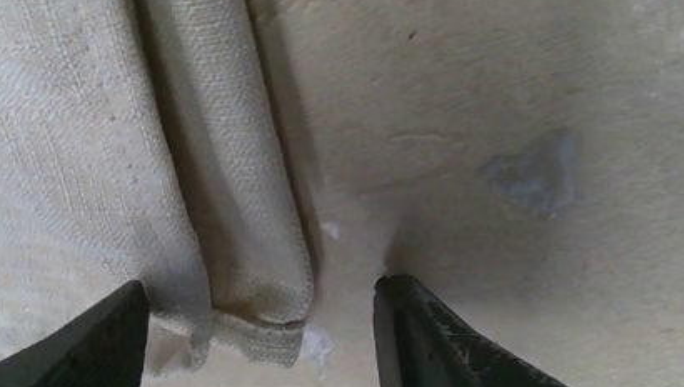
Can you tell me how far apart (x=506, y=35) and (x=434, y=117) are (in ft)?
0.064

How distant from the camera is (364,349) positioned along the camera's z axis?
165mm

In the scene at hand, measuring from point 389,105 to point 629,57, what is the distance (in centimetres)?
4.1

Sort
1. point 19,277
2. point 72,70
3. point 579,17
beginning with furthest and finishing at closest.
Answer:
point 19,277 → point 72,70 → point 579,17

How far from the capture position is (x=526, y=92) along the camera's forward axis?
123 millimetres

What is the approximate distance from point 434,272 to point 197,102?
59mm

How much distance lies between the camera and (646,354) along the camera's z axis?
0.148 m

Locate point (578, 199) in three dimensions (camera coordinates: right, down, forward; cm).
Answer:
(4.3, 0.1, 13.2)

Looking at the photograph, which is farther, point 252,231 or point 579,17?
point 252,231

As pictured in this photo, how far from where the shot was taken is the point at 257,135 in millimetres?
135

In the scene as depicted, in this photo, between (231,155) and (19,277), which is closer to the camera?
(231,155)

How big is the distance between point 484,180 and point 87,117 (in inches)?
3.07

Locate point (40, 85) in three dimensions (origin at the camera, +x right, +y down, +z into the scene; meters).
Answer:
(-0.060, -0.021, 0.139)

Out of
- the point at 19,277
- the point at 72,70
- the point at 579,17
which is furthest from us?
the point at 19,277

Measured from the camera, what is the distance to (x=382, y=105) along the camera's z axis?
0.130 m

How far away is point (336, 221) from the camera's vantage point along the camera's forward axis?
14.7cm

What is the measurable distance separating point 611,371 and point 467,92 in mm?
69

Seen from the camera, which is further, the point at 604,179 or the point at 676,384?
the point at 676,384

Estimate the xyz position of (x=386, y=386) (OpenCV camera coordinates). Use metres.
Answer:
(0.009, 0.040, 0.152)

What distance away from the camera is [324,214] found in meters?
0.147

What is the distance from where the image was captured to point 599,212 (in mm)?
133

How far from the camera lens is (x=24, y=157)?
5.93 inches

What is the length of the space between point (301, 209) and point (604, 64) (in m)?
0.064
